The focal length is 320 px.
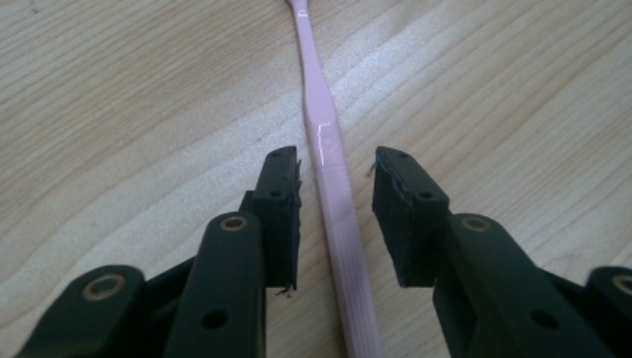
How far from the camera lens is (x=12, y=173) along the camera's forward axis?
12.0 centimetres

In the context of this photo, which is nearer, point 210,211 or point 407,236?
point 407,236

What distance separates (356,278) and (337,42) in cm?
9.8

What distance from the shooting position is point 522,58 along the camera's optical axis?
148 mm

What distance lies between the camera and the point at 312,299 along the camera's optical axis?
0.410 ft

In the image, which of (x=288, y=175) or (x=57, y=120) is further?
(x=57, y=120)

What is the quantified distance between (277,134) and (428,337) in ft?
0.331

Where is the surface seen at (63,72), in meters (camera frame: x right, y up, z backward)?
(-0.099, 0.042, -0.126)

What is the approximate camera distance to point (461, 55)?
144 millimetres

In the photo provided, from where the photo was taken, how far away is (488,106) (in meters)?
0.143

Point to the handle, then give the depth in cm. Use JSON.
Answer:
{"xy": [328, 157], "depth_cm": 13.2}

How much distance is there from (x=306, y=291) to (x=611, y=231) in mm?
136

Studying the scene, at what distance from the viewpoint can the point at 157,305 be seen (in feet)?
0.214

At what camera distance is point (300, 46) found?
0.448ft

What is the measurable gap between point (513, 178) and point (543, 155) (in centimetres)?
1.8

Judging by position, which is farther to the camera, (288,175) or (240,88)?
(240,88)

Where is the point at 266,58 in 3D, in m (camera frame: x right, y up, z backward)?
(-0.021, 0.050, -0.135)

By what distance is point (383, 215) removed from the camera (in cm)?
9.8
